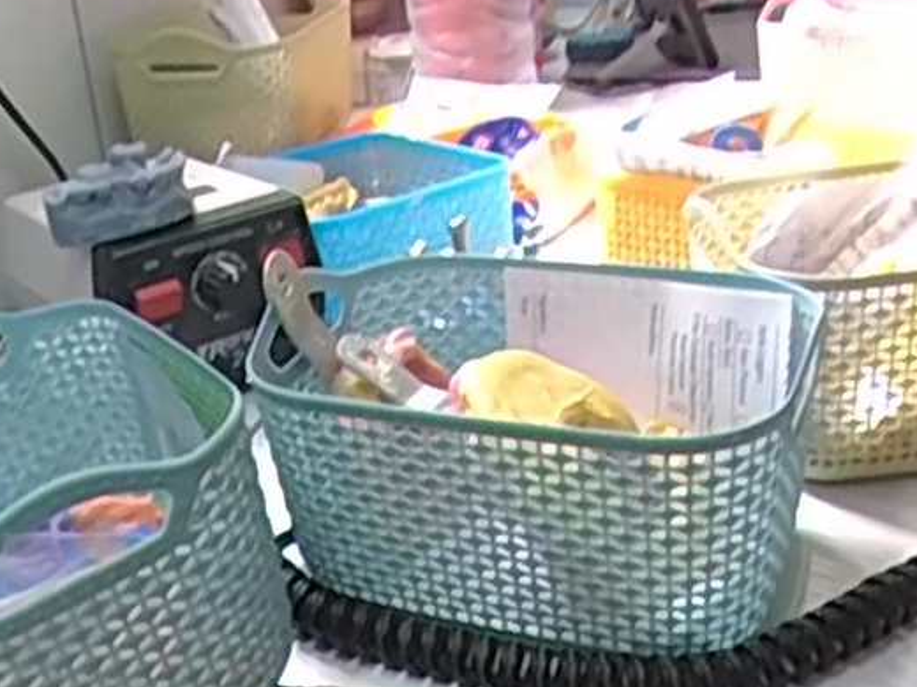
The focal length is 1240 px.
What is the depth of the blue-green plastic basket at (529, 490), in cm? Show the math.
Edges: (247, 382), (817, 382)
Real span ≈ 18.5 cm
Span in pixels = 817 − 247 = 570 px
Depth = focal length × real span ÷ span in pixels = 1240 × 18.5 ÷ 570 = 40.2 cm
